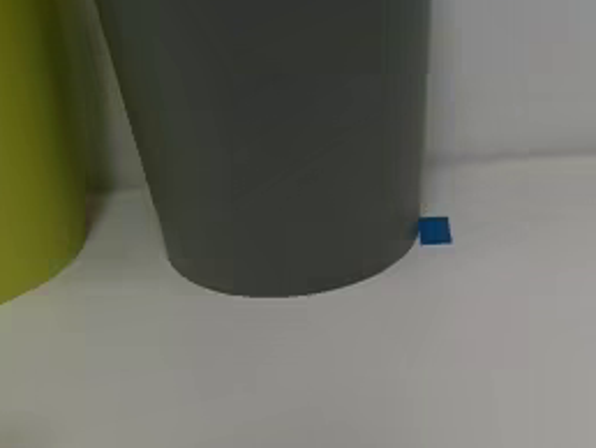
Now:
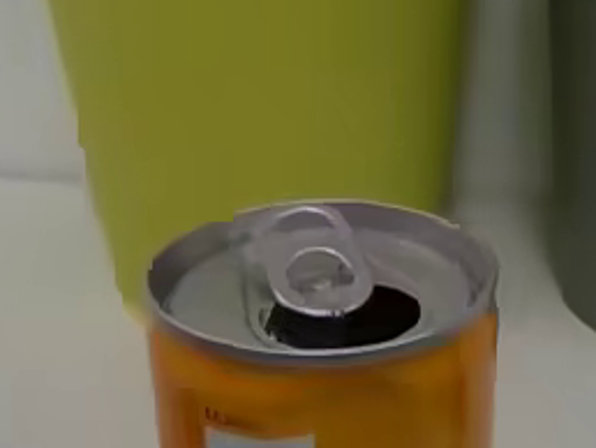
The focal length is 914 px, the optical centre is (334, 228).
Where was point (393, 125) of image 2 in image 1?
[3, 153]
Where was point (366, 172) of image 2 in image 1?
out of view
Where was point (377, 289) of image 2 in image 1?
out of view
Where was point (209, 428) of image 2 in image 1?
out of view
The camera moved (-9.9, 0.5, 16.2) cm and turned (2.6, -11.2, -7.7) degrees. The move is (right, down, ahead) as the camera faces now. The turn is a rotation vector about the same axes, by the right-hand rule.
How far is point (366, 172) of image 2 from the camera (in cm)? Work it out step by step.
In image 1: out of view, so can't triangulate
Depth by eye: about 35.9 cm
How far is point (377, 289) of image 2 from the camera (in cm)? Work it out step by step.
In image 1: out of view, so can't triangulate
Depth by eye: about 13.1 cm
